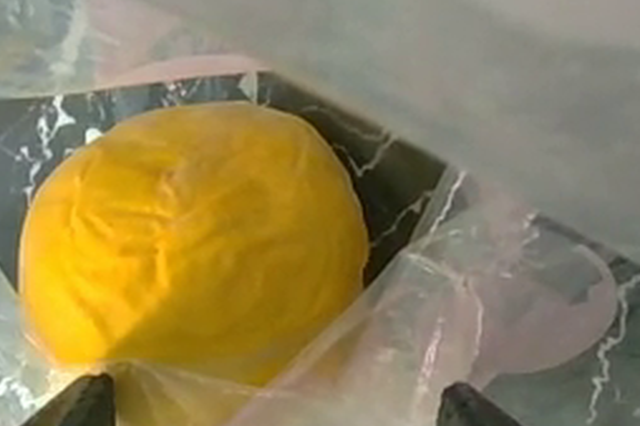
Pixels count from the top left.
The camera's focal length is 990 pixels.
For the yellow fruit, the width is 0.055 m.
